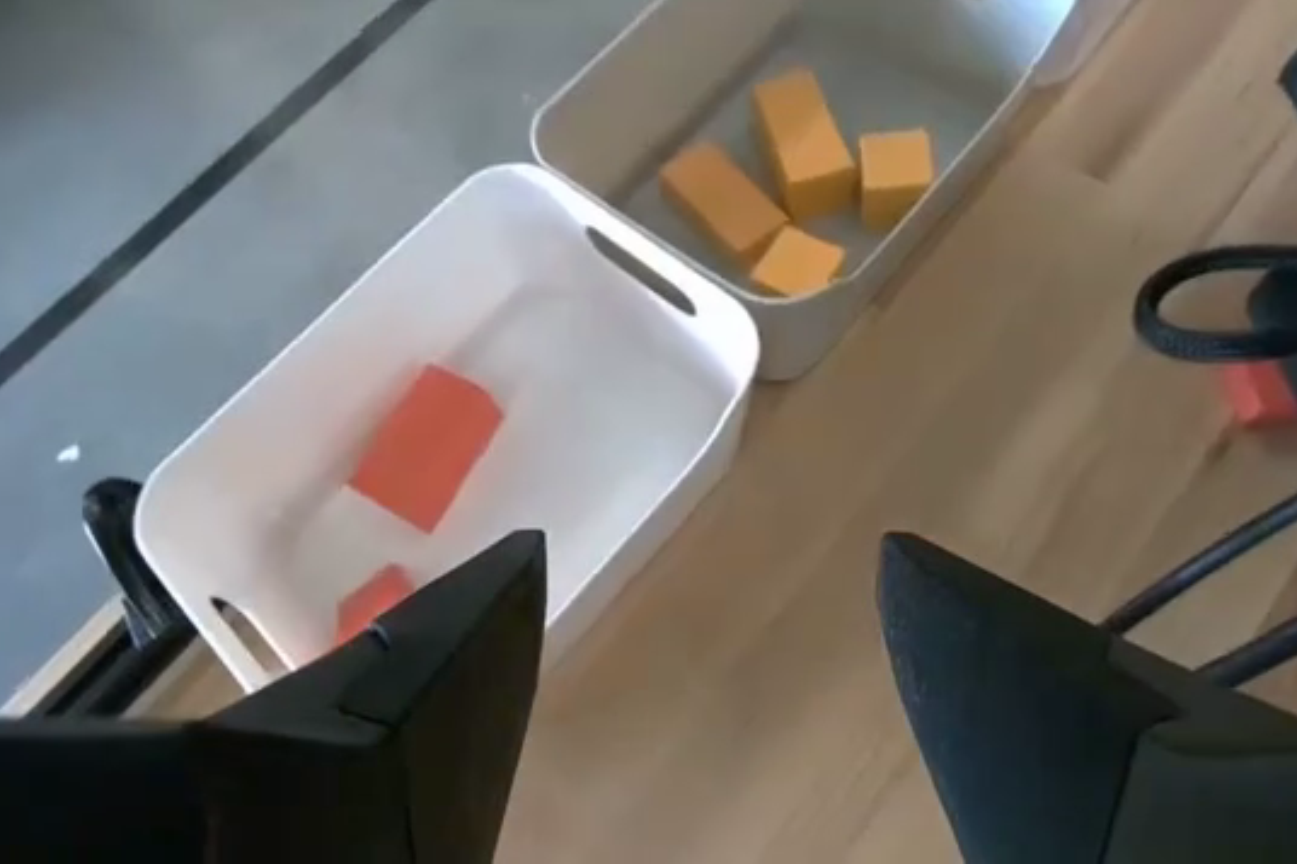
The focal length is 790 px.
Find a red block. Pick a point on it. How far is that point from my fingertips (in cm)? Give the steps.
Where the fingertips would meet: at (726, 572), depth ≈ 11.0 cm
Red block: at (436, 432), depth ≈ 32.8 cm
Forward = object depth - fingertip depth = 32.8 - 11.0 = 21.8 cm
Right of the fingertips ≈ -10.1 cm
Down from the fingertips ≈ -2.1 cm
Total distance = sqrt(forward^2 + right^2 + down^2) = sqrt(21.8^2 + (-10.1)^2 + (-2.1)^2) = 24.1 cm
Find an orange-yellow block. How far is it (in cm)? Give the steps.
Position in the image: (806, 153)
Opposite edges: (780, 75), (830, 211)
Span in the image = sqrt((830 - 780)^2 + (211 - 75)^2) = 145 px
Actual span ≈ 6.8 cm
Depth = focal length * actual span / span in the image = 790 * 6.8 / 145 = 37.0 cm
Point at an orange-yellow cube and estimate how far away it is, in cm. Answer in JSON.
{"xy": [894, 151], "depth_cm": 33.7}
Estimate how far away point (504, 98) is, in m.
1.560
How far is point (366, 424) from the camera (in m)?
0.332
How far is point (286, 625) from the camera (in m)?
0.301
